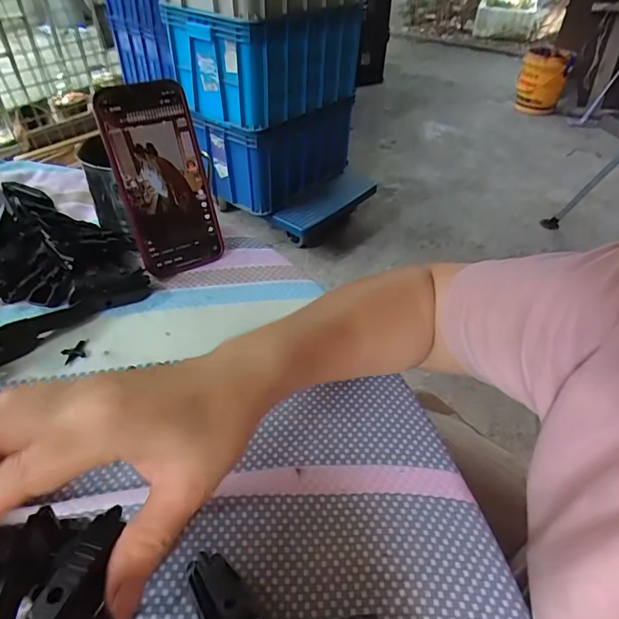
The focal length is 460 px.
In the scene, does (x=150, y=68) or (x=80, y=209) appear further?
(x=150, y=68)

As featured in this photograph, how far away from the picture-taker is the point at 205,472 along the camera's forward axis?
0.198 meters

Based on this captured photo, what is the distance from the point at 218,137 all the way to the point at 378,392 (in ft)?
5.088

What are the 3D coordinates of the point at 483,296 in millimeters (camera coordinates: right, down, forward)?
(119, -9, 315)

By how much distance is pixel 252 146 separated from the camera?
1.619 m

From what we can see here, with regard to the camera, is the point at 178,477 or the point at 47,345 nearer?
the point at 178,477

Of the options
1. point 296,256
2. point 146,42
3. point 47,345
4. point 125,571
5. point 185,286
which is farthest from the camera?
point 146,42

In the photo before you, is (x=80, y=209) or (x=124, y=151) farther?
(x=80, y=209)

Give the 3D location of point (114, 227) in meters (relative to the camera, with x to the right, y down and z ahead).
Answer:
(-0.191, -0.080, 0.450)

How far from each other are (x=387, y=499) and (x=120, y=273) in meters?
0.281

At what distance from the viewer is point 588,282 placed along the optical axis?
0.255 meters

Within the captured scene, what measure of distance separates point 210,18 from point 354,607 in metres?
1.653

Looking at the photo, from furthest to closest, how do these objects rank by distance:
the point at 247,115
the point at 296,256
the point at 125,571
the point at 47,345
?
the point at 296,256 > the point at 247,115 > the point at 47,345 > the point at 125,571

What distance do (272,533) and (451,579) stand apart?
0.334 ft

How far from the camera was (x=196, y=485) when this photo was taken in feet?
0.640

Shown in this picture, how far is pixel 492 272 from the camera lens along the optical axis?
32.3cm

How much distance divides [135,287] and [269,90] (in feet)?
4.258

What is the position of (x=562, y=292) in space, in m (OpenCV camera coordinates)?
(0.148, -0.010, 0.269)

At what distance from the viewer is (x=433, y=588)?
0.246 meters

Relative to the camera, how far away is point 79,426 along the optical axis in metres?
0.182

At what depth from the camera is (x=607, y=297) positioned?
9.43 inches

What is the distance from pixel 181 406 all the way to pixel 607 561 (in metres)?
0.205

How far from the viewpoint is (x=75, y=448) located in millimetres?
181
